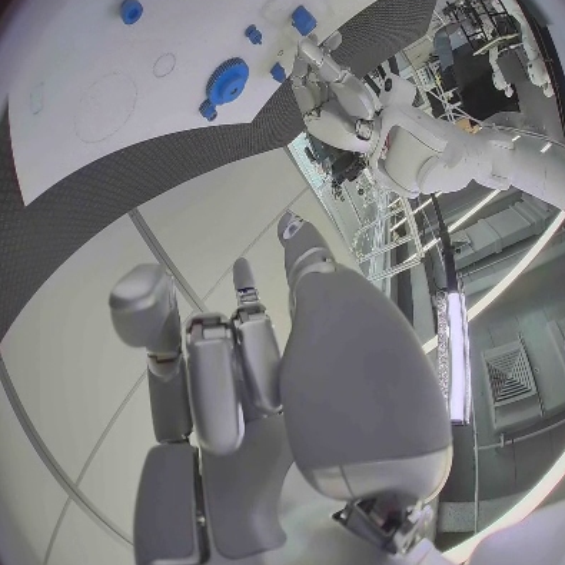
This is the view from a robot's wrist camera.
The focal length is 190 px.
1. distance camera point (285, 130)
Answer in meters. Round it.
Somewhere near 0.58 m.
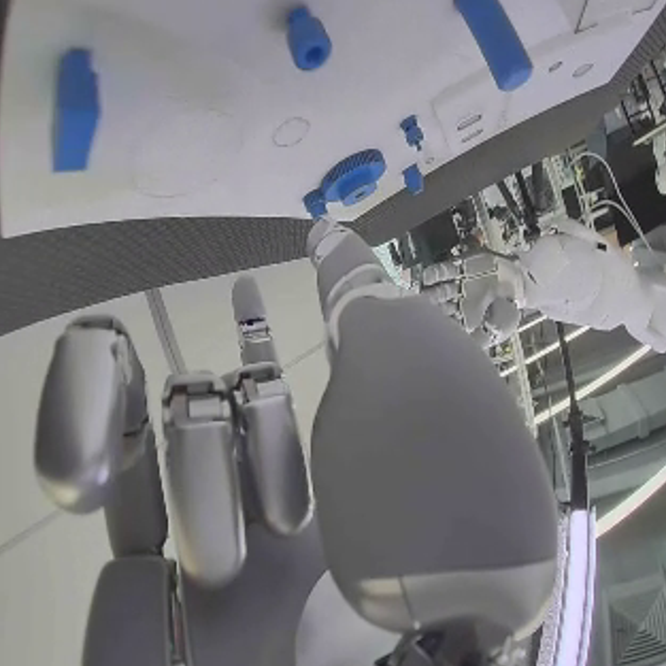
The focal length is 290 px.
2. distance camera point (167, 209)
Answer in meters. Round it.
Somewhere near 0.17 m.
